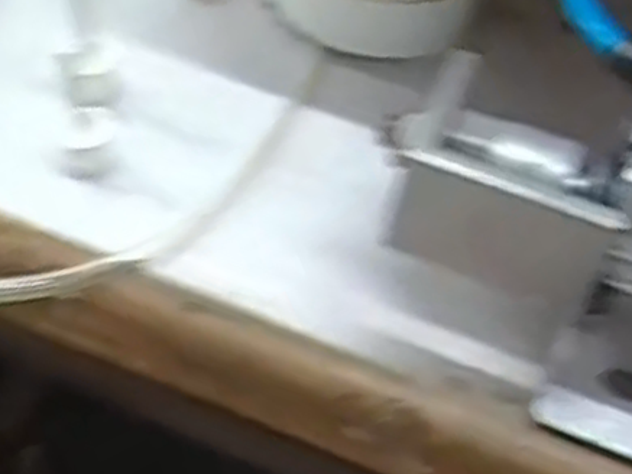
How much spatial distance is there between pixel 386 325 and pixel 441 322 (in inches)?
0.77

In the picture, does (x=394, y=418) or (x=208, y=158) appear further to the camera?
(x=208, y=158)

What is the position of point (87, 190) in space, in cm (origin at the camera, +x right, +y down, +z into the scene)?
(-8.8, -1.8, 38.3)

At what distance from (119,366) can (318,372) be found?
93 mm

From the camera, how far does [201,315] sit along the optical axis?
349 millimetres

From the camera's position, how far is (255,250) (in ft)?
1.21

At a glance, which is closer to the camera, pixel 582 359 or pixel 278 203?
pixel 582 359

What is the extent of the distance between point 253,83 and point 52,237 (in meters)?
0.10

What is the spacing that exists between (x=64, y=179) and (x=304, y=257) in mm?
99

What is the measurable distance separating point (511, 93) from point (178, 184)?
14.5 centimetres

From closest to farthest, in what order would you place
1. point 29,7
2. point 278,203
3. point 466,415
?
point 466,415 → point 278,203 → point 29,7

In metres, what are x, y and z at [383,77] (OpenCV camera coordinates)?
(0.027, -0.065, 0.408)

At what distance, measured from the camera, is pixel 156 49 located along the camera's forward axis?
410mm

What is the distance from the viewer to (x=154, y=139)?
0.39m

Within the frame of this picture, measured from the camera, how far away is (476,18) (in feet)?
1.37

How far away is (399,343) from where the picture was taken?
35.1 cm

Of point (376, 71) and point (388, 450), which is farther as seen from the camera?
point (376, 71)

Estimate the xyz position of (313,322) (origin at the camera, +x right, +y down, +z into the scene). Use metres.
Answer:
(-0.001, 0.030, 0.357)

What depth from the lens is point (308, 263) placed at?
14.35 inches

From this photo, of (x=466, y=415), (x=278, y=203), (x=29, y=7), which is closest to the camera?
(x=466, y=415)

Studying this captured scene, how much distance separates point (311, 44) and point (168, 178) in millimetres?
87

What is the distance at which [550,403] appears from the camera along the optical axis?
0.33 metres

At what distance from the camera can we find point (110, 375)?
15.78 inches
